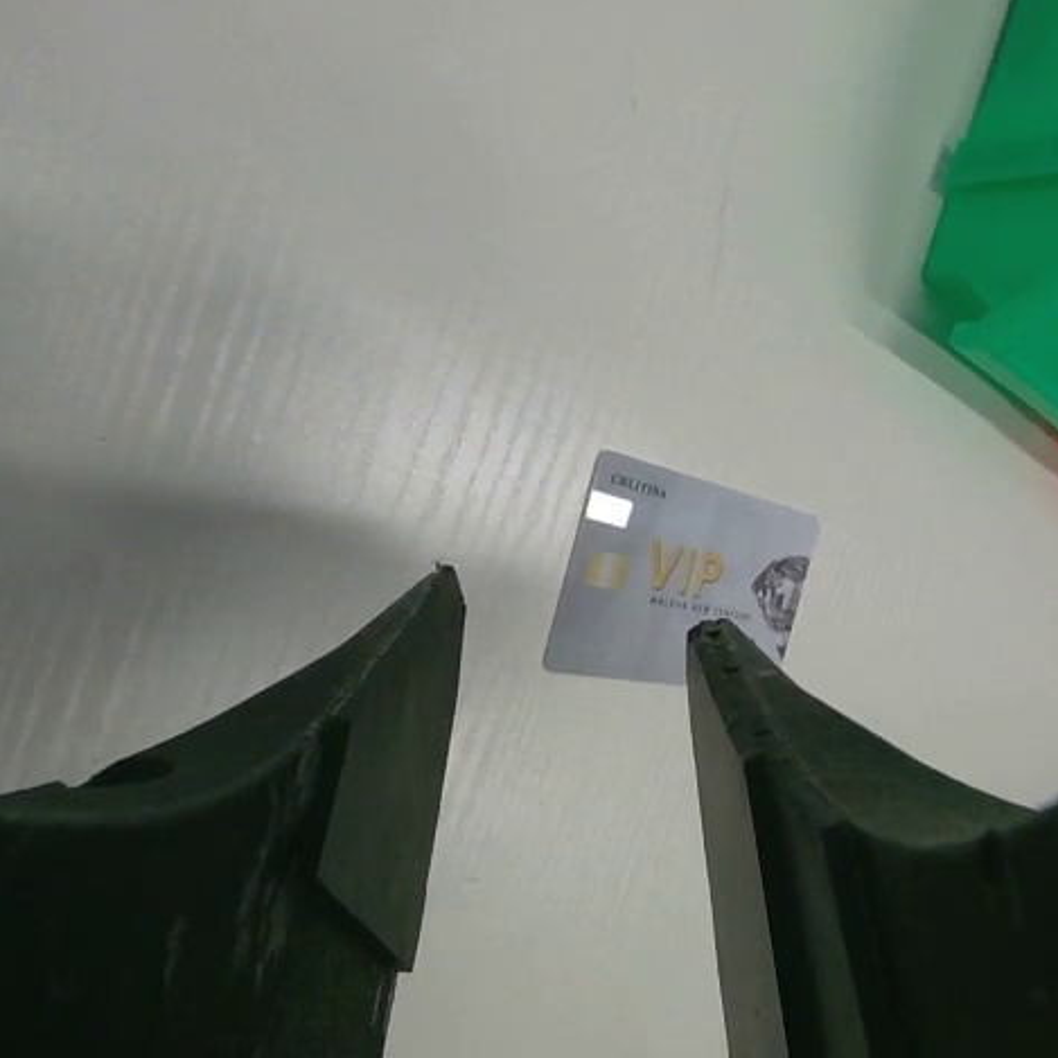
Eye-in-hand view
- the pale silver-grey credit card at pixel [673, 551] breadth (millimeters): 53
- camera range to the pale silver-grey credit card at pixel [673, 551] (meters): 0.23
